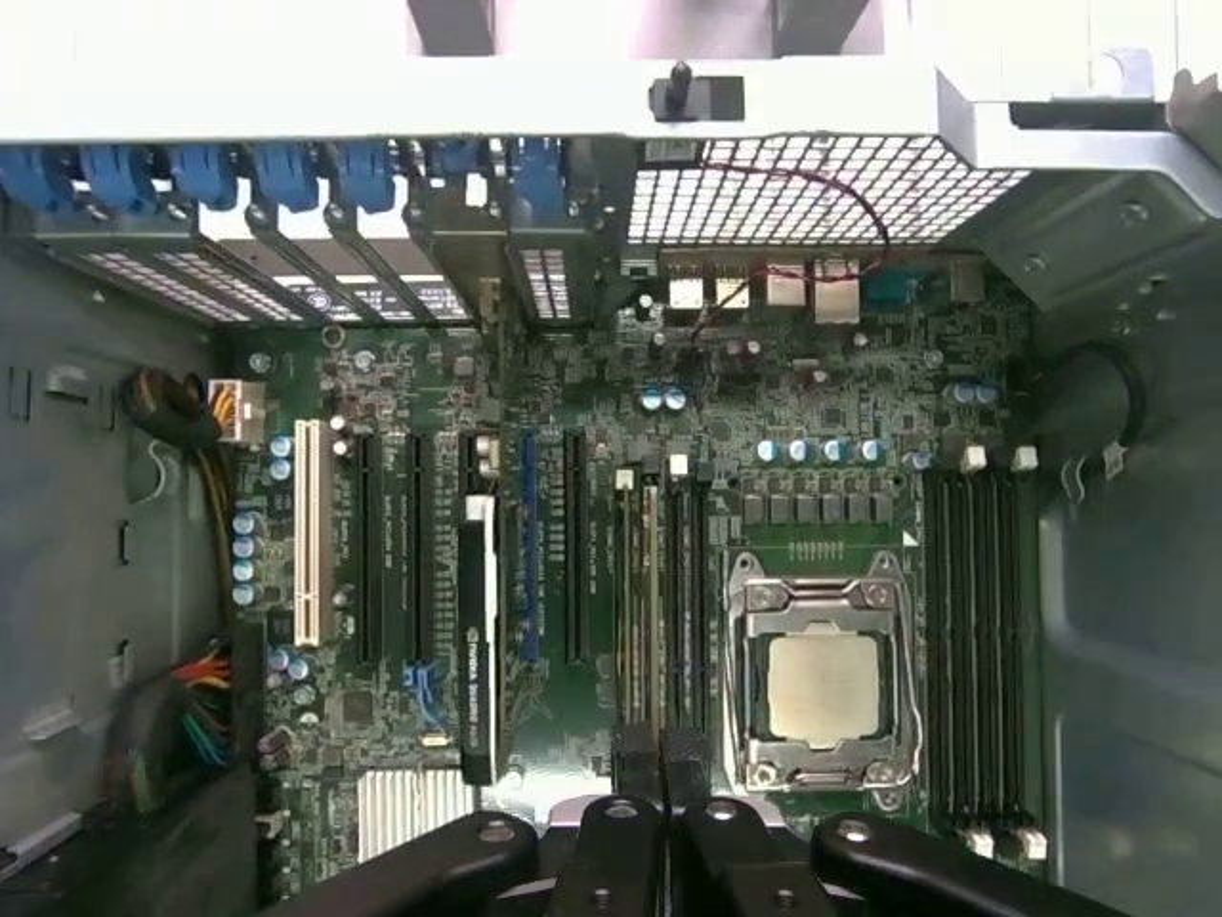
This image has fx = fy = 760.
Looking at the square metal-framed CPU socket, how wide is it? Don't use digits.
Three inches.
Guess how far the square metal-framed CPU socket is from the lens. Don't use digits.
Twelve inches.
